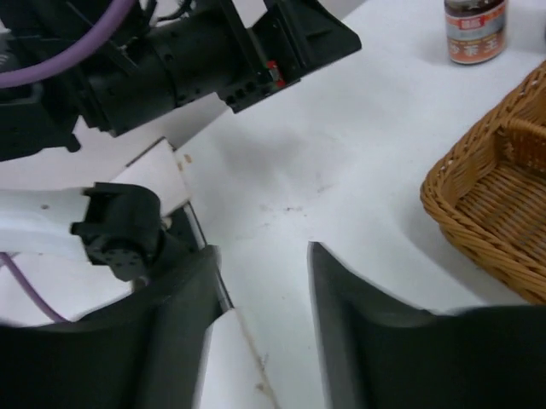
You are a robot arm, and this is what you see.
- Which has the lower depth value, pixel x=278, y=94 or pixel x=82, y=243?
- pixel x=82, y=243
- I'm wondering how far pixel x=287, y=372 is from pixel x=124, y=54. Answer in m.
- 0.290 m
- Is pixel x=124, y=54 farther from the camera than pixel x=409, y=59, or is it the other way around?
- pixel x=409, y=59
